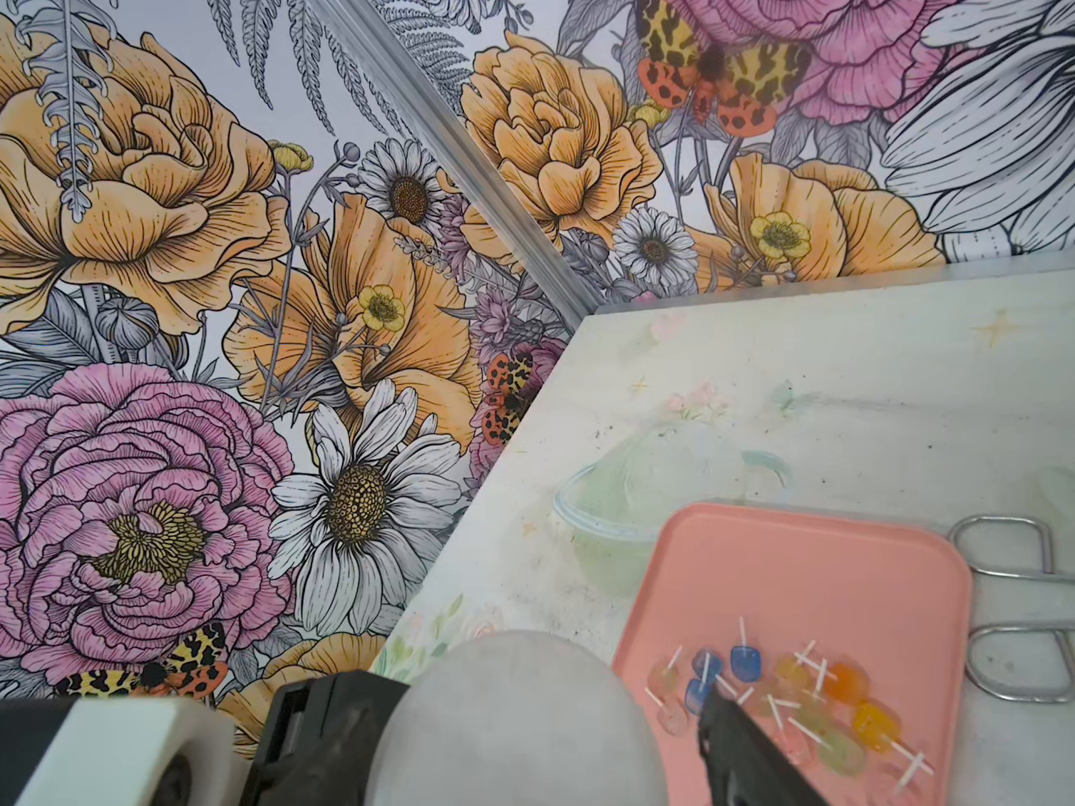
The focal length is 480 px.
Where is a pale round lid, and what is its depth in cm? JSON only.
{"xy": [520, 752], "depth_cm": 7.8}
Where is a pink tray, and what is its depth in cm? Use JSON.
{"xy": [862, 586], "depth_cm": 33.0}
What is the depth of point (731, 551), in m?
0.406
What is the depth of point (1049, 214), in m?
0.374
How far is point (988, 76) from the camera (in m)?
0.332
